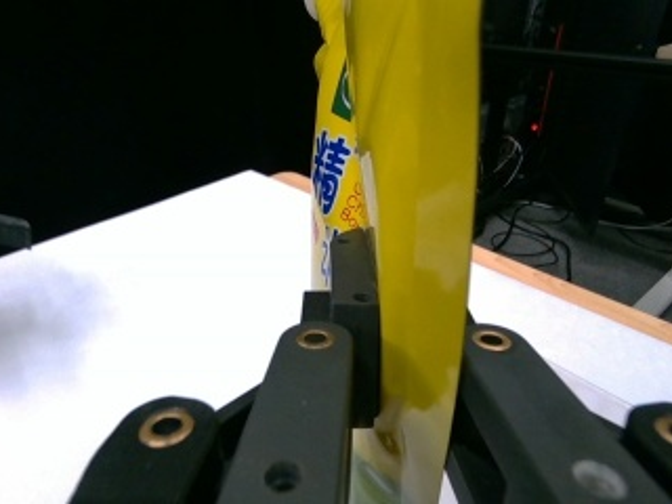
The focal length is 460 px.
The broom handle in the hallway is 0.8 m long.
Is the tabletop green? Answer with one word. White
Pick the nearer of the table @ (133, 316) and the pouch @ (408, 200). The pouch
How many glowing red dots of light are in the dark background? There is one glowing red dot.
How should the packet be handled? Grip it gently and keep it upright so it isn't crushed or spilled.
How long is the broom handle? 0.8 m
